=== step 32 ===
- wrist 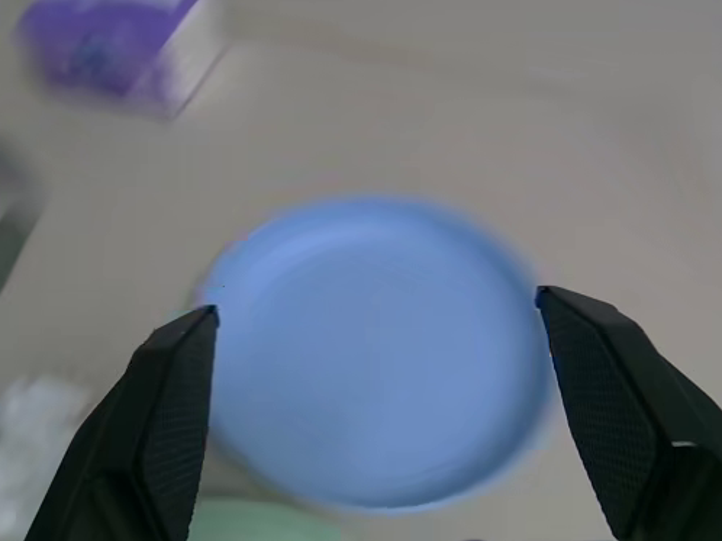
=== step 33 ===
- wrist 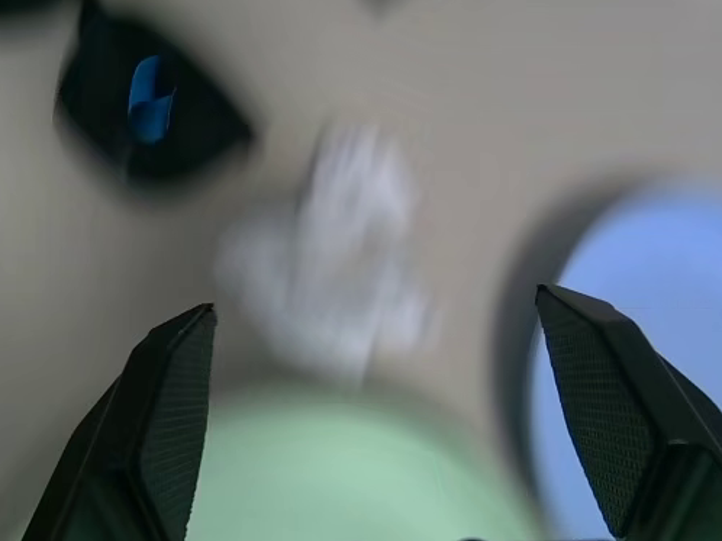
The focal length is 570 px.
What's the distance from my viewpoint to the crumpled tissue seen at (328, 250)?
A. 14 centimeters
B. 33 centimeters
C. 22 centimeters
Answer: C
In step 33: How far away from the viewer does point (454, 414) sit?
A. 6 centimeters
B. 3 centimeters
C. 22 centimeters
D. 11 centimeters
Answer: C
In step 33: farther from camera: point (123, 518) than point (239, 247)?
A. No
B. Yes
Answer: A
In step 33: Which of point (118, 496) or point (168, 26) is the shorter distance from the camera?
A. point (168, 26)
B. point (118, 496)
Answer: B
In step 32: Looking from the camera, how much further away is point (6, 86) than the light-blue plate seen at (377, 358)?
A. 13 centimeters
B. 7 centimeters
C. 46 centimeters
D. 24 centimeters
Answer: A
